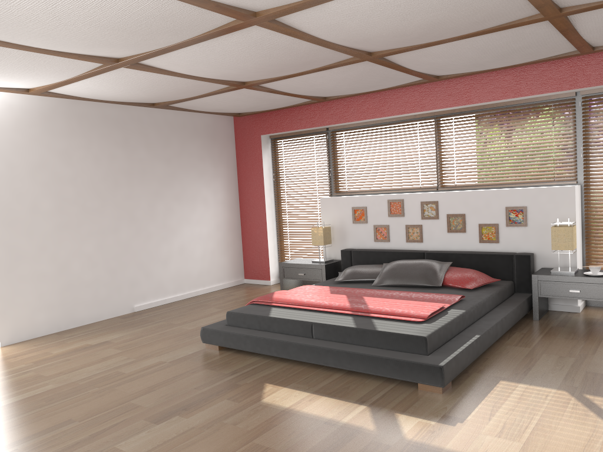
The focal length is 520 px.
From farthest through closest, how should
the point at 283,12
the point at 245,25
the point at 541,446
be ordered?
1. the point at 245,25
2. the point at 283,12
3. the point at 541,446

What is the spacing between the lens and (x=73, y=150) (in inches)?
219

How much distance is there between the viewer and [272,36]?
3548 millimetres

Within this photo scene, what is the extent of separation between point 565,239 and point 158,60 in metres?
3.79

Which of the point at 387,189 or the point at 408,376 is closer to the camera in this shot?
the point at 408,376

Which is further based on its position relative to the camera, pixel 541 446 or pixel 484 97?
pixel 484 97

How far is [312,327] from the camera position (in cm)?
398

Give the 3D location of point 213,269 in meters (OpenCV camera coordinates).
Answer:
(-1.21, 0.60, 7.18)

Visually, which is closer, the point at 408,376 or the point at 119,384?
the point at 408,376

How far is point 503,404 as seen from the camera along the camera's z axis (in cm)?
305

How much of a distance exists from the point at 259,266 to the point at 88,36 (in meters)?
4.71

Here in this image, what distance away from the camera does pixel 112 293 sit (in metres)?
5.93

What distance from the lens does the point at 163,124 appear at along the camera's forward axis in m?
6.52

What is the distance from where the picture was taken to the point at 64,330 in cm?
547

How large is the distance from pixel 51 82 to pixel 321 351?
125 inches

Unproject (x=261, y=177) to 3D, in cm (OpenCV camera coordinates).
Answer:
(-56, -68, 730)

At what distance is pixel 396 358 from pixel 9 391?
2.76m

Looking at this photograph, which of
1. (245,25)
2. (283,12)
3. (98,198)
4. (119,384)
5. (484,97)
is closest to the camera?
(283,12)

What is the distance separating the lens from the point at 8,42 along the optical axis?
3.32m

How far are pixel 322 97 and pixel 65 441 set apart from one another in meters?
4.51

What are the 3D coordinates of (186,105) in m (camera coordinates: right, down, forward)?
(-1.33, -1.39, 6.02)

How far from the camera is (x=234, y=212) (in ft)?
24.7

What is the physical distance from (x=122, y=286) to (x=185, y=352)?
1967 millimetres
